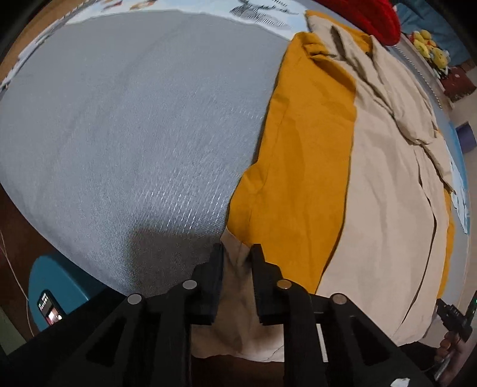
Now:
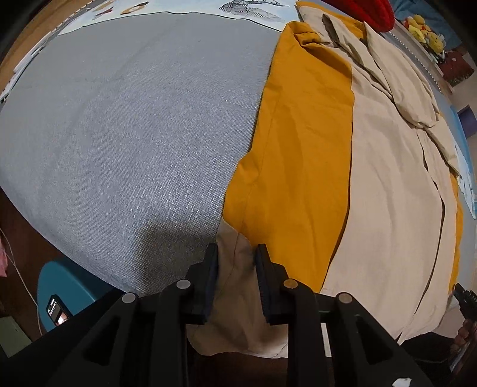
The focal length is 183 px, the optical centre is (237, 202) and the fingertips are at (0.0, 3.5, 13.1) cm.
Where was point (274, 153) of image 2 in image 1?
[278, 165]
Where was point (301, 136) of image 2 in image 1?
[304, 149]
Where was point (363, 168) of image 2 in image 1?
[360, 182]
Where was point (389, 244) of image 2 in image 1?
[379, 255]
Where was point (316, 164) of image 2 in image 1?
[316, 178]
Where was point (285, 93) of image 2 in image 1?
[291, 105]
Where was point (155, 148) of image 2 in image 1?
[159, 153]
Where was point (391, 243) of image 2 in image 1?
[381, 254]
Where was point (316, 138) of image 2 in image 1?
[319, 152]
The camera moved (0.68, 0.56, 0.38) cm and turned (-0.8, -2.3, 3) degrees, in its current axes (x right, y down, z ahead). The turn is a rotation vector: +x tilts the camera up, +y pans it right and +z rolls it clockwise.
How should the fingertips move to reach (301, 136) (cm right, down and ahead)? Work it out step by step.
Match in image 1: (304, 149)
Lens distortion: small
With the camera's turn undone = (304, 149) rotated by (0.8, 2.3, -3) degrees = (310, 142)
Shift in x = 310 - 301 = 9 px, too small to triangulate
Depth ≈ 14.0 cm
Right of the camera ≈ 5.4 cm
Down from the camera ≈ -5.5 cm
Offset = (right, down, depth) - fingertips = (5.4, -5.5, 14.0) - (0.0, 3.5, 13.1) = (5.4, -9.0, 0.9) cm
Between the fingers? no
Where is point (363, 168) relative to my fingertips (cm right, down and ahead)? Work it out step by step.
Match in image 1: (360, 182)
Lens distortion: too large to triangulate
Depth ≈ 15.2 cm
Right of the camera ≈ 12.8 cm
Down from the camera ≈ -3.5 cm
Offset = (right, down, depth) - fingertips = (12.8, -3.5, 15.2) - (0.0, 3.5, 13.1) = (12.8, -7.0, 2.1) cm
Between the fingers? no
